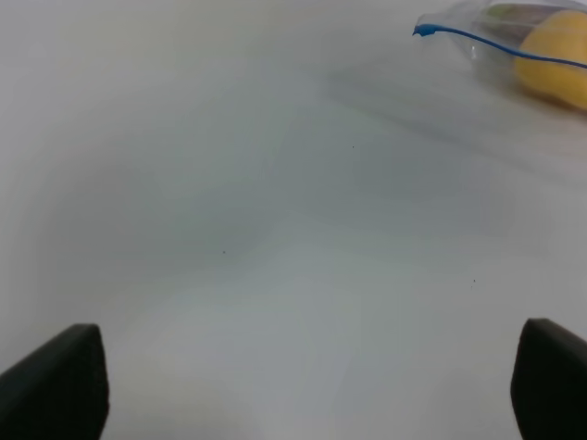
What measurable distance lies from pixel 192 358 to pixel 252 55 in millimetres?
327

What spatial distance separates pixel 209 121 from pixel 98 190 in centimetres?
11.8

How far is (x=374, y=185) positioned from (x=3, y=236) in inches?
11.89

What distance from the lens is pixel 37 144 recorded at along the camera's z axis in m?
0.502

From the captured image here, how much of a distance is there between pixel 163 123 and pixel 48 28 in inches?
7.79

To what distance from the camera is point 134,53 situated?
1.890ft

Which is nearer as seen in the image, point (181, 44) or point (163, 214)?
point (163, 214)

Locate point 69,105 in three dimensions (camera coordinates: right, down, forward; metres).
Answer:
(-0.208, -0.107, 0.529)

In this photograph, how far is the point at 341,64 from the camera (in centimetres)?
57.1

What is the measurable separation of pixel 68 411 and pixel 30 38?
1.908 ft

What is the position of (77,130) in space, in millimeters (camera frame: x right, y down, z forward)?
(-194, -81, 511)

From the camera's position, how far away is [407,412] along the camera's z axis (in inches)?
14.40

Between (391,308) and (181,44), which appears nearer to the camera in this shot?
(391,308)

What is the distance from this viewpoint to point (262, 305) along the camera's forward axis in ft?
1.354

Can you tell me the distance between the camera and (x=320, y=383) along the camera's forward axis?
1.239 ft

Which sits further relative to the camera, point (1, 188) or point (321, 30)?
point (321, 30)

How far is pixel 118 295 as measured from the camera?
41.5 cm

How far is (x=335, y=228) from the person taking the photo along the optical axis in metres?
0.456

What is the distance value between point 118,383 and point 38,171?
20.9 centimetres

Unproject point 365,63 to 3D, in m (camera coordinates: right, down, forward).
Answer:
(0.073, -0.159, 0.573)

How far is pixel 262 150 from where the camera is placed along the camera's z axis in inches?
19.75
